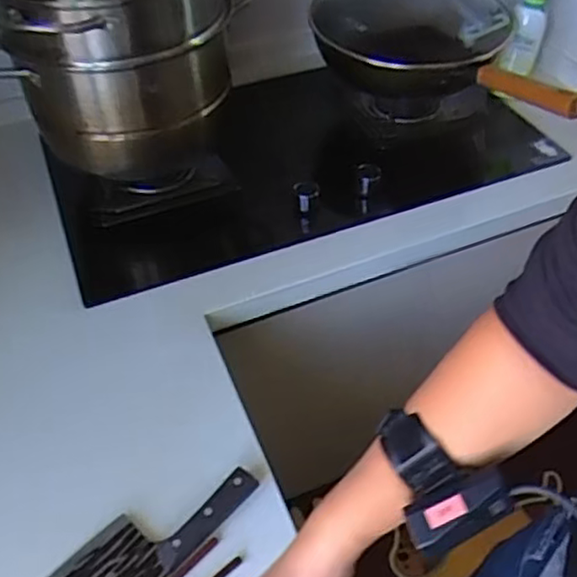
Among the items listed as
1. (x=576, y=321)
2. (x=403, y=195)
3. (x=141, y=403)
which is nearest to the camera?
(x=576, y=321)

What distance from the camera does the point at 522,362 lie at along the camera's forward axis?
17.49 inches

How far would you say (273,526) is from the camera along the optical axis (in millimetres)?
659

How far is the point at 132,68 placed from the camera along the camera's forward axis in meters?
0.836

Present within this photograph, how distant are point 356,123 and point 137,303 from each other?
0.499m

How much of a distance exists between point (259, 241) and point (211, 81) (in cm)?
42.3

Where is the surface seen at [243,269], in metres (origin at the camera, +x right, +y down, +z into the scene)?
(-0.061, -0.026, 0.923)

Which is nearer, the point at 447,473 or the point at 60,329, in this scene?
the point at 447,473

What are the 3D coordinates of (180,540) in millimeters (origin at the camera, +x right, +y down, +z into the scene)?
(-102, 239, 644)

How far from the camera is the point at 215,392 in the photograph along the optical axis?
902mm

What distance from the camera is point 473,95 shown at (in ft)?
3.734

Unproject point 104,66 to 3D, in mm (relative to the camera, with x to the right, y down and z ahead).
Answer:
(-231, -280, 840)

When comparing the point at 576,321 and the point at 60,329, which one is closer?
the point at 576,321

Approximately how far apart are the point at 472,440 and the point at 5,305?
672 mm

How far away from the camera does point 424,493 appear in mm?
455

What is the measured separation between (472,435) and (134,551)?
369mm

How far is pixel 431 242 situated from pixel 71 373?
530 mm

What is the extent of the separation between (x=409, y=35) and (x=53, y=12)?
0.546 metres

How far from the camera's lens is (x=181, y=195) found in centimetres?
104.5

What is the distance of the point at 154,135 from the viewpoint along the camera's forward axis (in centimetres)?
91.5

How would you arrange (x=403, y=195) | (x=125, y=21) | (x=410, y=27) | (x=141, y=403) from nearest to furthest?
(x=125, y=21), (x=141, y=403), (x=410, y=27), (x=403, y=195)

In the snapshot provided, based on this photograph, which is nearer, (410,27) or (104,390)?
(104,390)

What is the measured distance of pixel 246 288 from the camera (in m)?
0.896
